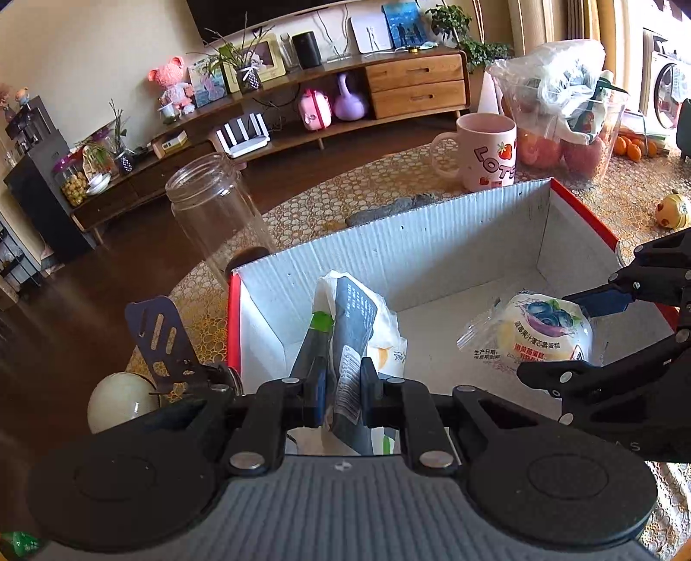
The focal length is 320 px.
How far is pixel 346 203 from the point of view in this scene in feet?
1.458

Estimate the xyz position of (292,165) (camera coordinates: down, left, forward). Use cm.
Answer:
(-65.0, 26.5, 163.3)

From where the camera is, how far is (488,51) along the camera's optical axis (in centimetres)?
117.8

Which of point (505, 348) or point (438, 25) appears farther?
point (438, 25)

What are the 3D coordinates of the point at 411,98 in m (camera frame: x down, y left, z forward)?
(-0.927, -0.341, 1.369)

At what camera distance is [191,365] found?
0.750ft

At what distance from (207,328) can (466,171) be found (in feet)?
1.236

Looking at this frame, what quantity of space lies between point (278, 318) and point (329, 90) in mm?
1542

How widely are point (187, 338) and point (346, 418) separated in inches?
6.03

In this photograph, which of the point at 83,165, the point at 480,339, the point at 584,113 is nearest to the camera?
the point at 480,339

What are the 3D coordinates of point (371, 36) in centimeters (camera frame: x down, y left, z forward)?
(-138.3, -16.4, 137.8)

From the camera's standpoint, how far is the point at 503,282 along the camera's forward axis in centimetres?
29.0

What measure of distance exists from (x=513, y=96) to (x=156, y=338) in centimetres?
48.2

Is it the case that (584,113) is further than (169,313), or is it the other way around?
(584,113)

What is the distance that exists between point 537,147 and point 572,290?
0.811ft

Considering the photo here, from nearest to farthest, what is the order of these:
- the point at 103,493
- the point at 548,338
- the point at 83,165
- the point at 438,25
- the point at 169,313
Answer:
the point at 103,493
the point at 548,338
the point at 169,313
the point at 438,25
the point at 83,165

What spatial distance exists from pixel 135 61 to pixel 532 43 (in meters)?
2.184

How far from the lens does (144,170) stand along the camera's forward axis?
1467mm

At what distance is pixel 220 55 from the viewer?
128.1cm

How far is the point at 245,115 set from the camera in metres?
1.511

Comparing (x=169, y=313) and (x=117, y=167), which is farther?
(x=117, y=167)

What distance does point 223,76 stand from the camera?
140.8 centimetres

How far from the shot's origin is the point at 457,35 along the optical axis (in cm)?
122.7
